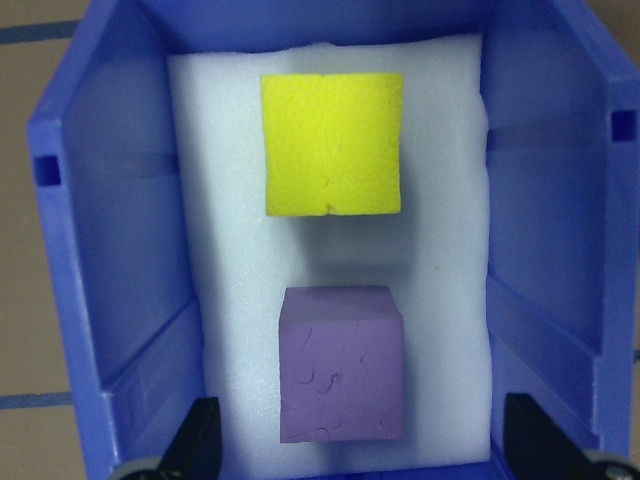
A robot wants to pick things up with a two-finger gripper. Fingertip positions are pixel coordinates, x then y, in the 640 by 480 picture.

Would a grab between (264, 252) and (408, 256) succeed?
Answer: No

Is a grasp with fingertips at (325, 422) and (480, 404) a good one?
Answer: No

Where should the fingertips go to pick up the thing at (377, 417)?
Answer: [[265, 357], [414, 352]]

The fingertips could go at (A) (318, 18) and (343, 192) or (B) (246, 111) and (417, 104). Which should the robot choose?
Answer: B

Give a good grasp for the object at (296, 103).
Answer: [[249, 149], [414, 147]]

